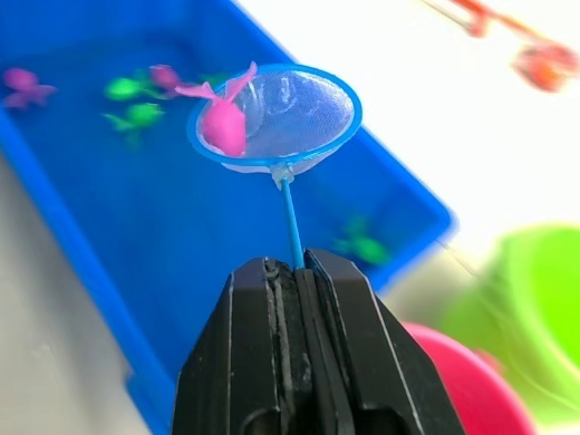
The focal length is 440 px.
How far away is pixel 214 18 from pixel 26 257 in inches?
8.72

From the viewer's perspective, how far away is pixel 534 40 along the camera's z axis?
615mm

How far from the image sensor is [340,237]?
0.288 metres

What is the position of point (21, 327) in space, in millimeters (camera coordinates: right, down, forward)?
(-146, 60, 226)

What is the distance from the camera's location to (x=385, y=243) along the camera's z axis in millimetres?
288

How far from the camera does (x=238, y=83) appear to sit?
7.76 inches

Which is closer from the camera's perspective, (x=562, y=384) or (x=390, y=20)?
(x=562, y=384)

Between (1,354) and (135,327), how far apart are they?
102mm

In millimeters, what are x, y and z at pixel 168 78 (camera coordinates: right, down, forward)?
(-93, -106, 330)

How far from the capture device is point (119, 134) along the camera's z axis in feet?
0.970

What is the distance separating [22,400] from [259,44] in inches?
10.64

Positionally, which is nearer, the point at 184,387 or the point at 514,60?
the point at 184,387

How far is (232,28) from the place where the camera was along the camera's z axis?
330 millimetres

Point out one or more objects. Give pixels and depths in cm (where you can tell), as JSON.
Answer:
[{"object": "pink fish", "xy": [222, 124], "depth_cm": 19.0}, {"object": "net", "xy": [279, 114]}]

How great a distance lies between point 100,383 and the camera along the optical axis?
0.221m

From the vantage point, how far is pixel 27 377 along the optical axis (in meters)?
0.214
